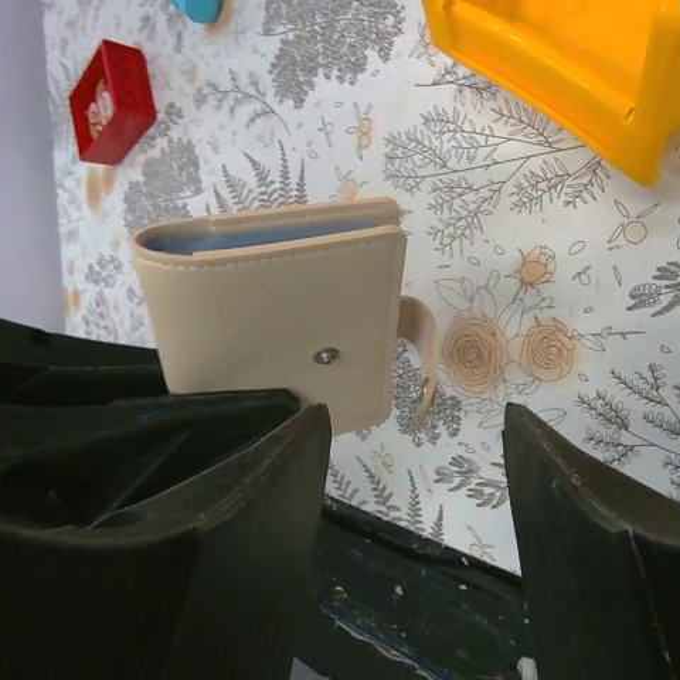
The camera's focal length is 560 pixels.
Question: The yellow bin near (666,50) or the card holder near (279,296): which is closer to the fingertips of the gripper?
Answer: the card holder

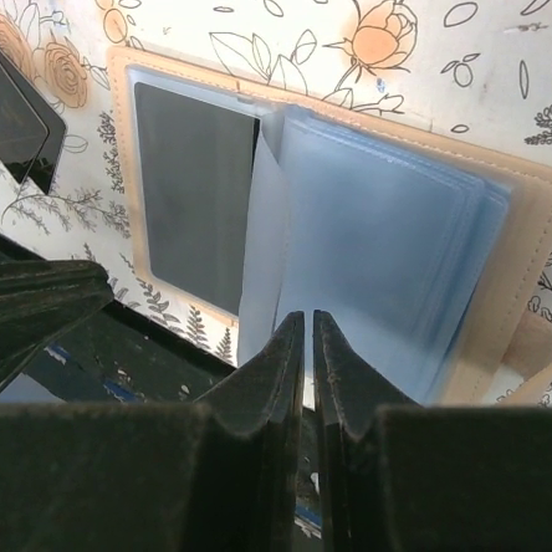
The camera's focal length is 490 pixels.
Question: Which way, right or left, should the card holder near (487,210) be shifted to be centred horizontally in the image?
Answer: left

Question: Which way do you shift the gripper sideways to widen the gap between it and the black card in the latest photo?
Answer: right

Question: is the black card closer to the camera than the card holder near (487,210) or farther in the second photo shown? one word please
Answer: farther

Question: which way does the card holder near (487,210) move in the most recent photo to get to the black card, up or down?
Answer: up

